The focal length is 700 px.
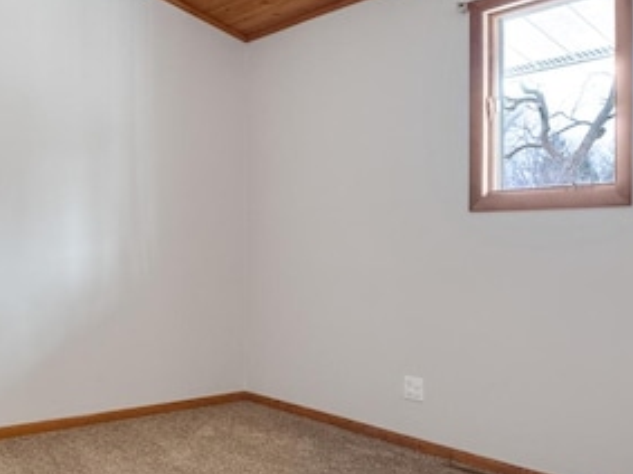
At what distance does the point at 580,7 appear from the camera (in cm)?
315

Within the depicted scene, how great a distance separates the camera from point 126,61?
154 inches

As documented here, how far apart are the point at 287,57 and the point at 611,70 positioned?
71.7 inches

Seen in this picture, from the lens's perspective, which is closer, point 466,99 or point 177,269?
point 466,99

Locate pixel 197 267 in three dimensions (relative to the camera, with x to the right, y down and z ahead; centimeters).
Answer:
(-73, 19, 423)

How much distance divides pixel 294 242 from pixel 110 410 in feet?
4.69

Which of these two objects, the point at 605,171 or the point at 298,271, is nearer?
the point at 605,171

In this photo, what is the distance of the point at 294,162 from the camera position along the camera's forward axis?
419 cm

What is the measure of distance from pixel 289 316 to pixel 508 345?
1.36 metres

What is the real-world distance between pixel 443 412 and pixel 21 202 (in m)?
2.32

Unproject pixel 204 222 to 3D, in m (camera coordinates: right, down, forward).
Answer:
(-0.70, -0.09, 4.28)

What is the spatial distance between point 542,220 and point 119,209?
2.14 metres

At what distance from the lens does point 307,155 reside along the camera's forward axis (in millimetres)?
4111

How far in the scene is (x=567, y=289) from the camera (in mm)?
3089

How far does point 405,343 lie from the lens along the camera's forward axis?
364cm

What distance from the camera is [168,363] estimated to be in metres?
4.08

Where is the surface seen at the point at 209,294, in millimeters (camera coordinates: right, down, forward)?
(-673, 353, 4291)

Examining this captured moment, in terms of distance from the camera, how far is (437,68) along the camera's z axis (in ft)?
11.6

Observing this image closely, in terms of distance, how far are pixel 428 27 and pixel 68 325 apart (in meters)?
2.35

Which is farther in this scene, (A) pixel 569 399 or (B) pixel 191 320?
(B) pixel 191 320

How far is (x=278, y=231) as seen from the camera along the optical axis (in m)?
4.28
